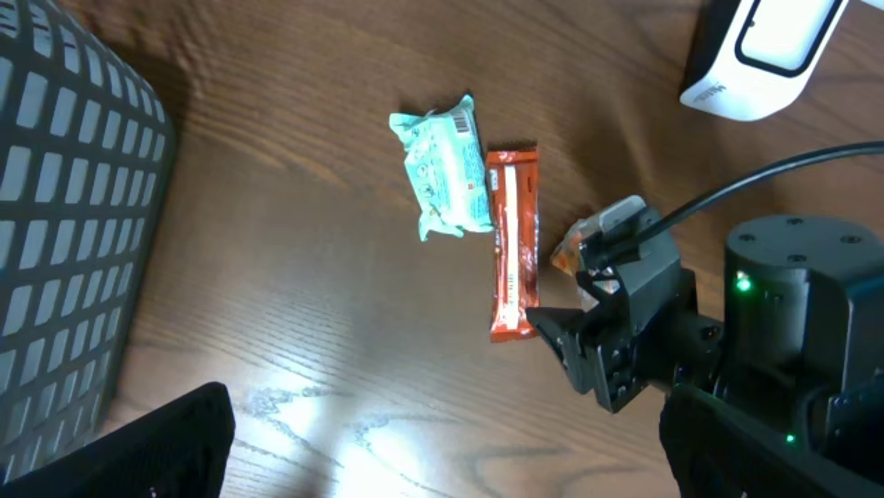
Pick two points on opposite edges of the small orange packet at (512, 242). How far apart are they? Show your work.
Real size ≈ 17.7 cm
Edges: (512, 151), (512, 339)
Size in pixels = 339 − 151 = 188 px
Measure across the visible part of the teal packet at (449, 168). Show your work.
Real size ≈ 6.7 cm
Edges: (409, 176), (482, 162)
Size in pixels = √((482 − 409)² + (176 − 162)²) = 74 px
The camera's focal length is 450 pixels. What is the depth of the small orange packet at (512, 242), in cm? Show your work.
Distance from the camera = focal length × real size / size in pixels = 450 × 17.7 / 188 = 42.4 cm
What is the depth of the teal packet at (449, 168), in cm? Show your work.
Distance from the camera = focal length × real size / size in pixels = 450 × 6.7 / 74 = 40.7 cm
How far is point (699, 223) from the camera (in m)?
0.457
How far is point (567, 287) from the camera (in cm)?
44.6
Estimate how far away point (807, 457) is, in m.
0.062
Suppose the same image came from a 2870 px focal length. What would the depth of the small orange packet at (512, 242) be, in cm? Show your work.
Distance from the camera = focal length × real size / size in pixels = 2870 × 17.7 / 188 = 270.2 cm
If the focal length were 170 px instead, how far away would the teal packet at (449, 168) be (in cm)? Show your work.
Distance from the camera = focal length × real size / size in pixels = 170 × 6.7 / 74 = 15.4 cm
